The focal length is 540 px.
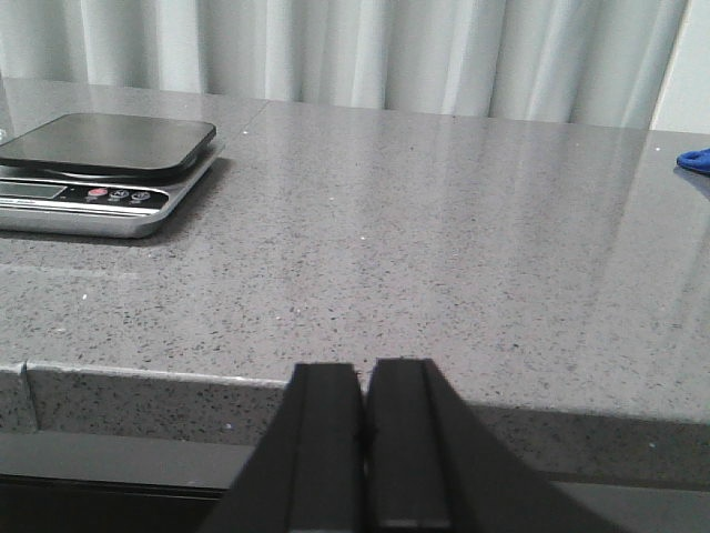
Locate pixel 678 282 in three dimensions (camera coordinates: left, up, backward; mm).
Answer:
(-225, -20, -380)

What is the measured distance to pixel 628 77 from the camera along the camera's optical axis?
31.20 inches

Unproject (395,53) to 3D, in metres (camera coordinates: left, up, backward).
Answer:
(-0.062, 0.281, -0.773)

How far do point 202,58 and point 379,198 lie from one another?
455 millimetres

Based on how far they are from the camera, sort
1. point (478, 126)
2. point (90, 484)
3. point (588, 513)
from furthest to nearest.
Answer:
point (478, 126) > point (90, 484) > point (588, 513)

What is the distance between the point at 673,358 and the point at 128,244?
326 millimetres

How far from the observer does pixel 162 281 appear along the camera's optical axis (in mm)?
317

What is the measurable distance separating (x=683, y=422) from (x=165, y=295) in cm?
26.4

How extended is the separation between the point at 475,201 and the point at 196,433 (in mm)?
324

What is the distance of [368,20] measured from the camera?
0.746m

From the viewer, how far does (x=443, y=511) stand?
0.072 metres

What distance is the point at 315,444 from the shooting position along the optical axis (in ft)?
0.269

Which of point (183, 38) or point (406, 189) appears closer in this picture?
point (406, 189)

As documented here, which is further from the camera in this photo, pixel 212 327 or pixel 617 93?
pixel 617 93

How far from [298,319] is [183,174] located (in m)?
0.182

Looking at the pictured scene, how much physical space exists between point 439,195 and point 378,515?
435mm

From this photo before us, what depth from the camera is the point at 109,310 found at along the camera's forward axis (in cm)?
28.6

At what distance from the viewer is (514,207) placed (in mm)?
484

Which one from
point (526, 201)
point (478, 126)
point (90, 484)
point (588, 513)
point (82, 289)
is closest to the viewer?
point (588, 513)

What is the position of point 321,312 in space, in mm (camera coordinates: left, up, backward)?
(17, -33, -304)

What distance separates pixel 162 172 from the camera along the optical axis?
0.391 meters

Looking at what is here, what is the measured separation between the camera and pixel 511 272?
0.370 metres
